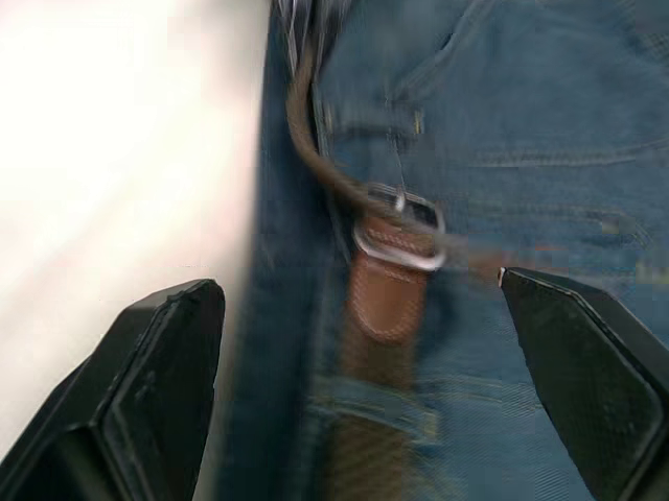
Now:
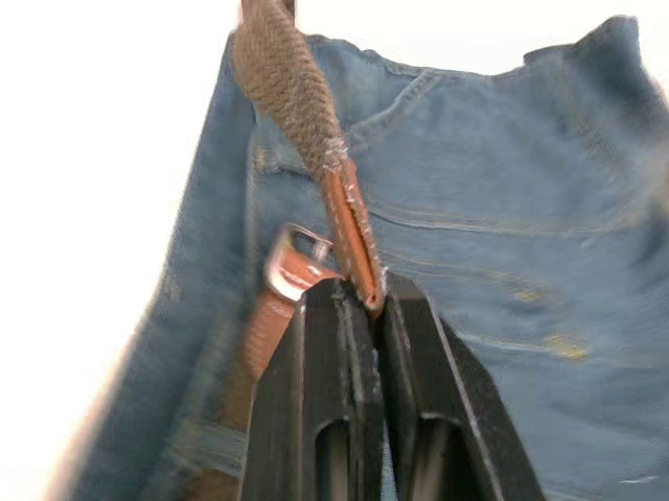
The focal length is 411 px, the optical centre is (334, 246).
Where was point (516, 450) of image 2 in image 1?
on the gripper
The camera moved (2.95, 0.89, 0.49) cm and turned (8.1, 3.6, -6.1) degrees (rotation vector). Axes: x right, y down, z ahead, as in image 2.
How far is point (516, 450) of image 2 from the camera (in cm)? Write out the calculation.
Same point in image 1: it moves with the camera, so can't triangulate
Estimated depth ≈ 5.6 cm
